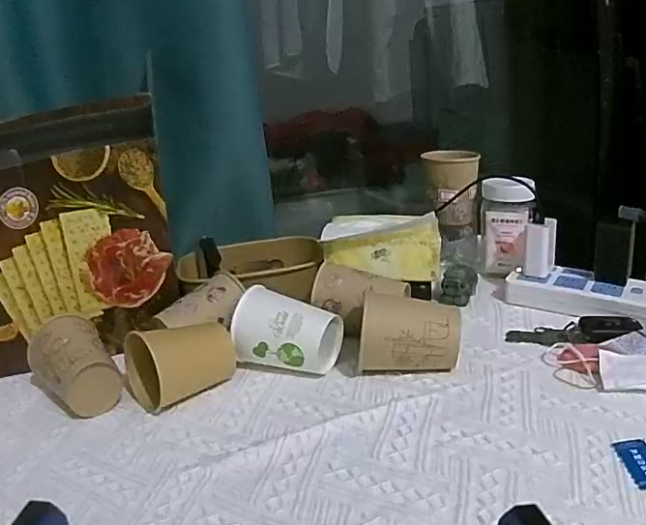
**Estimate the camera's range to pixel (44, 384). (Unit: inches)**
About 19.3in

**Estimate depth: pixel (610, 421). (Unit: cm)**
About 41.1cm

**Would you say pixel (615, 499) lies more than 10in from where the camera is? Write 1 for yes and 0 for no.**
1

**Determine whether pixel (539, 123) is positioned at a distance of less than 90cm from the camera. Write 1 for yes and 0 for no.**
0

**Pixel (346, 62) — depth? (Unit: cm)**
About 121.2cm

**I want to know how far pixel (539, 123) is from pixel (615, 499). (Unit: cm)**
About 107.1cm

